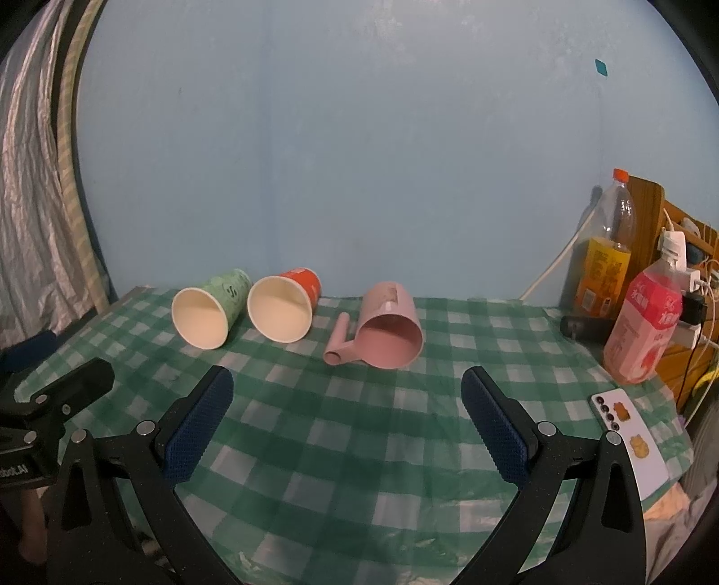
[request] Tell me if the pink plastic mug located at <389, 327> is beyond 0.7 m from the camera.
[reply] No
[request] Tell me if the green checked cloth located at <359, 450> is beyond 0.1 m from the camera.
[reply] Yes
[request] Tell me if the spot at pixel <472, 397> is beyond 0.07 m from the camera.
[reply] Yes
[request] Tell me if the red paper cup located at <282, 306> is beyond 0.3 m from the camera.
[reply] Yes
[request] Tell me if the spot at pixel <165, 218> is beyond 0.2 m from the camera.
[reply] Yes
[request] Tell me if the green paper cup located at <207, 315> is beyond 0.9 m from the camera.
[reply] No
